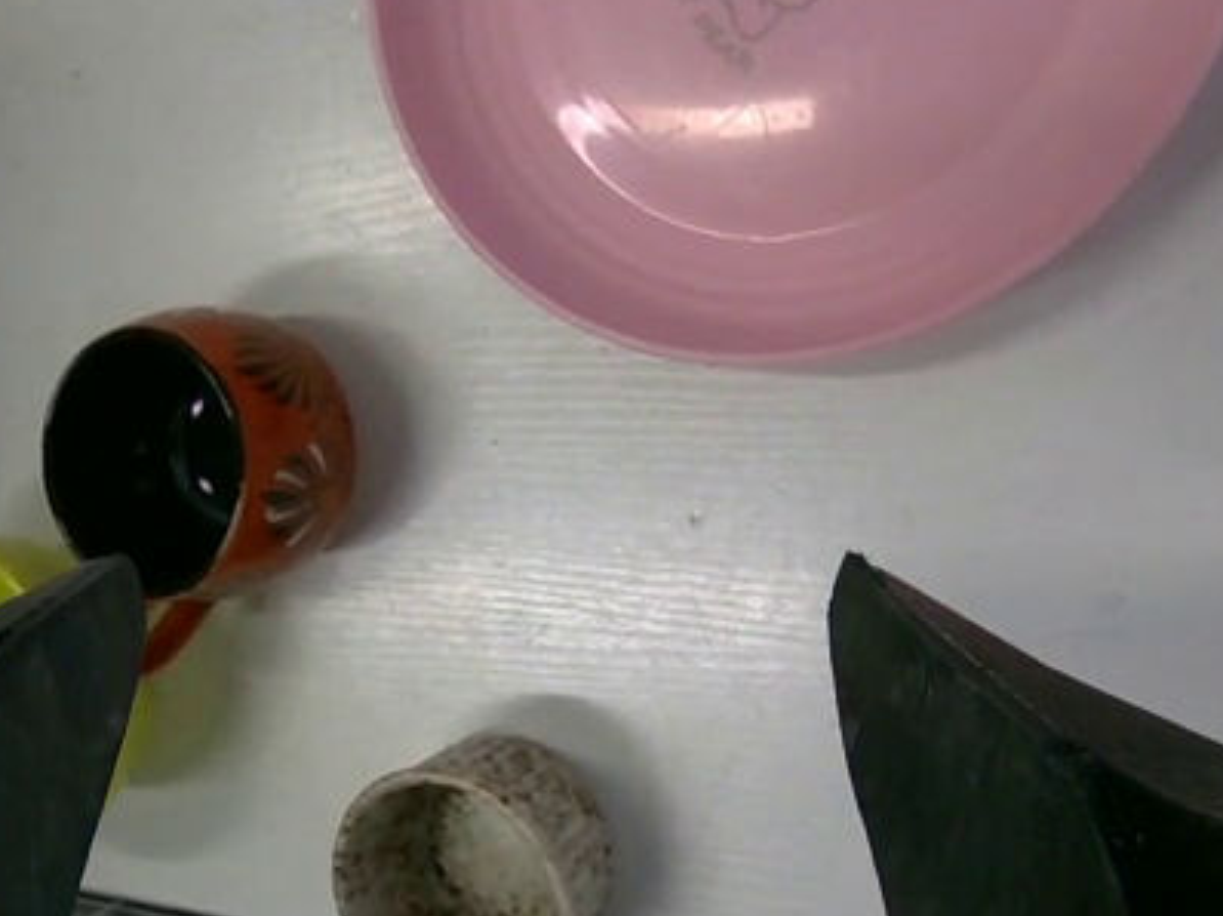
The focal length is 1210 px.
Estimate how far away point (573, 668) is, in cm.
33.6
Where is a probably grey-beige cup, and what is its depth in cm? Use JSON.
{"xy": [474, 856], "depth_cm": 35.0}
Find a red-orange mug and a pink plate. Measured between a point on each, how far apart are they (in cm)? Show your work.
Red-orange mug: at (201, 425), depth ≈ 36.6 cm
Pink plate: at (788, 19), depth ≈ 28.6 cm
Offset across the image ≈ 18.6 cm
Depth offset = 36.6 − 28.6 = 8.0 cm
Straight-line distance = √(offset across the image² + depth offset²) = √(18.6² + 8.0²) = 20.2 cm
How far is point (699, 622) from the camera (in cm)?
31.8
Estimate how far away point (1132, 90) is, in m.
0.244
